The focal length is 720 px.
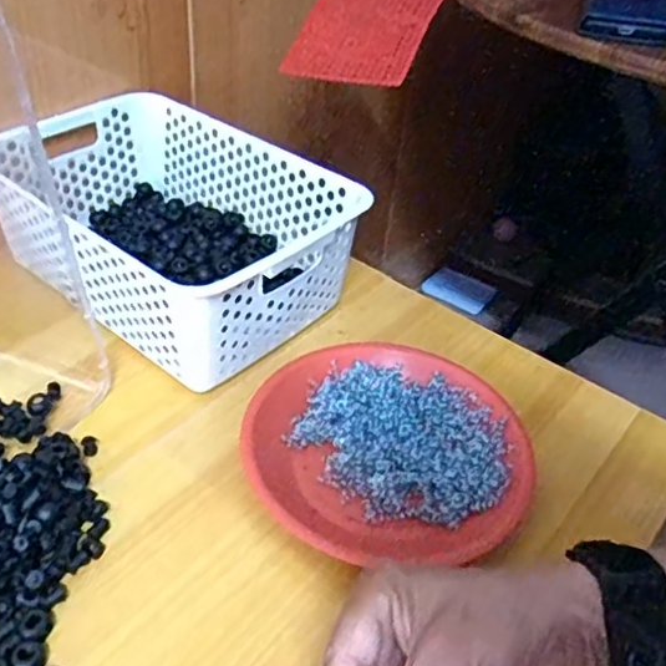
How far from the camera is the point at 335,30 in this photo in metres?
0.669

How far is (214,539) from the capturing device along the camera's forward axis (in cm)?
46.5

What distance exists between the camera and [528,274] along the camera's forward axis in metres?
1.456

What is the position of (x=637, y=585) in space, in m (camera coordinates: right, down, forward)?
(0.143, 0.118, 0.351)

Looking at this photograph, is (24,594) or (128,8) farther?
(128,8)

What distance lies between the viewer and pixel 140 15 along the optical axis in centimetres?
68.0

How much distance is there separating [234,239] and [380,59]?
214 mm

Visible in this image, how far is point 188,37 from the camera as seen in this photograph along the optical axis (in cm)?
73.4

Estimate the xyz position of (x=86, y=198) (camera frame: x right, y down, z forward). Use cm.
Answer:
(-24.7, -13.5, 70.7)

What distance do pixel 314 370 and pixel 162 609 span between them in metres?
0.204

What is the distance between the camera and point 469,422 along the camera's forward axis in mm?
533

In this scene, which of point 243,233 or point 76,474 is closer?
point 76,474

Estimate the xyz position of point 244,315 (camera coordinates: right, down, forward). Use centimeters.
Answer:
(-6.5, -1.3, 52.7)

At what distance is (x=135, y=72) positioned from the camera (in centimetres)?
73.2

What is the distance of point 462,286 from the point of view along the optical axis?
155.6 centimetres

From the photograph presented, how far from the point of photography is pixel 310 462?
1.678ft

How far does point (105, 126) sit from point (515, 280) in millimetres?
1003

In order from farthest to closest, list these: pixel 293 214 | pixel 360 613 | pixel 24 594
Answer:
pixel 293 214, pixel 24 594, pixel 360 613

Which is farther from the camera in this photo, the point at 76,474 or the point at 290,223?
the point at 290,223

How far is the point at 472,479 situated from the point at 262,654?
17.7 centimetres

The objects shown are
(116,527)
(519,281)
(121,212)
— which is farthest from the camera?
(519,281)

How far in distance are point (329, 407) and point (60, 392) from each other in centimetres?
20.3

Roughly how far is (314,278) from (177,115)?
0.249 m
